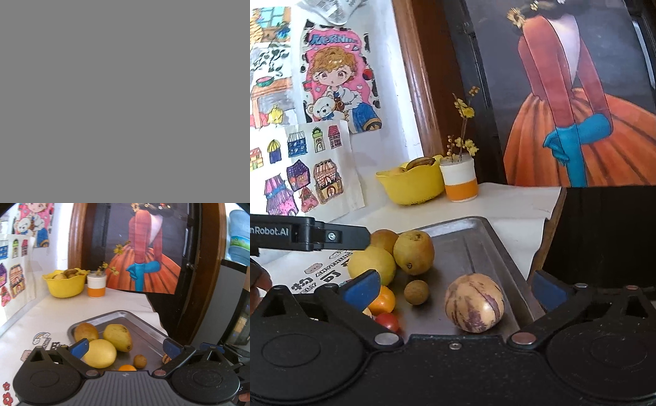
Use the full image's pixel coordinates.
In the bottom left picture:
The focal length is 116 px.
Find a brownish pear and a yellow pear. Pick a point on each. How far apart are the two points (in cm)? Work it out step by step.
Brownish pear: at (85, 332), depth ≈ 21.9 cm
Yellow pear: at (117, 337), depth ≈ 21.9 cm
Gap in the image plane ≈ 6.5 cm
Depth gap = 21.9 - 21.9 = 0.0 cm
Distance = √(gap in the image plane² + depth gap²) = √(6.5² + 0.0²) = 6.5 cm
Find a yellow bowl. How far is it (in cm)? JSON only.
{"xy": [65, 285], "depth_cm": 38.7}
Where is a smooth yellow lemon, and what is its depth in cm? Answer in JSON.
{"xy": [100, 353], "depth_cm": 18.0}
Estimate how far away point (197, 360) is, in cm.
7.5
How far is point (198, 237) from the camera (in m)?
0.66
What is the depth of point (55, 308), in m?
0.37
